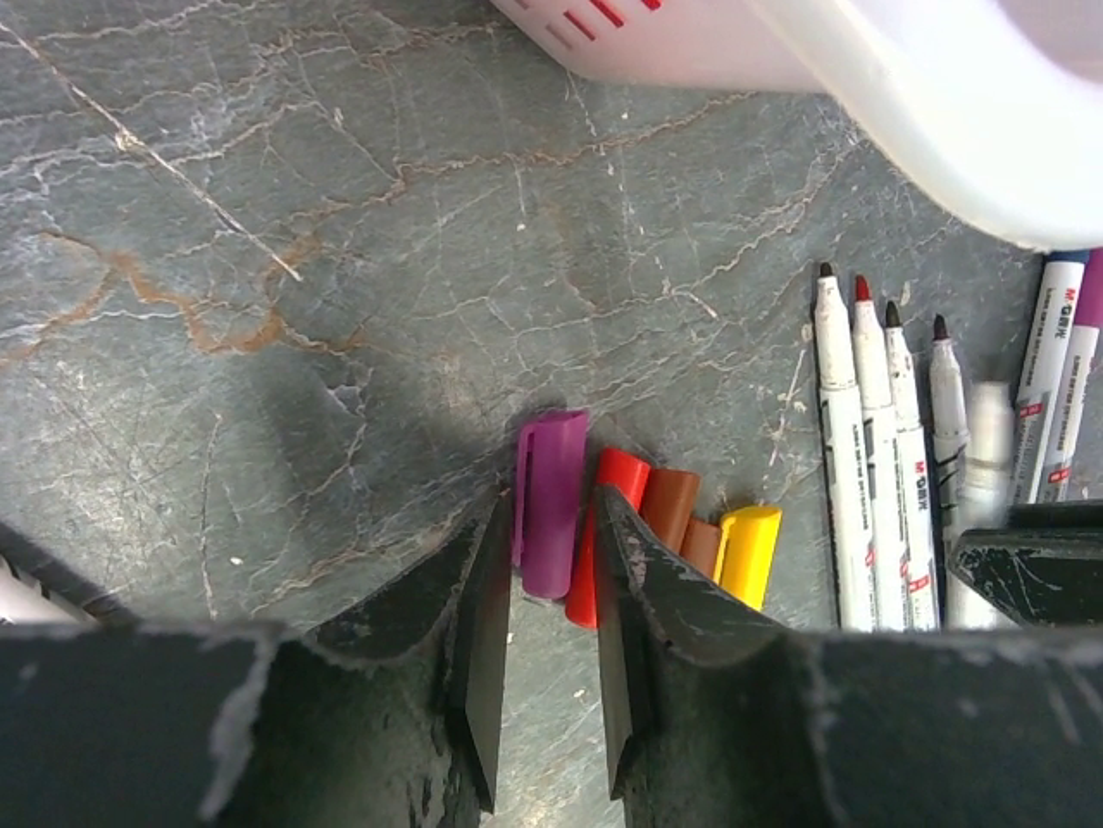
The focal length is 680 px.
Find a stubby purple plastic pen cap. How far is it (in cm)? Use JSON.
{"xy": [554, 440], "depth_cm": 14.5}
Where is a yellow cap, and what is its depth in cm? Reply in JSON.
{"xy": [748, 530], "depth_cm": 16.8}
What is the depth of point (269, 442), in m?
0.132
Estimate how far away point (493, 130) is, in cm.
14.0
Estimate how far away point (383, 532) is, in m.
0.143
